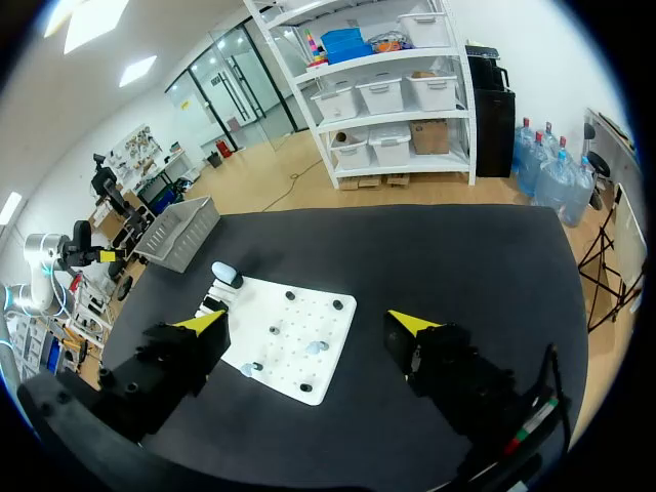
sensor-to-spot at pixel (178,188) distance: 10.7 ft
further back: the spot at pixel (436,162) or the spot at pixel (204,172): the spot at pixel (204,172)
Euclidean the spot at pixel (204,172)–the spot at pixel (436,162): 13.6 ft
depth to the spot at pixel (290,190): 6.9 ft
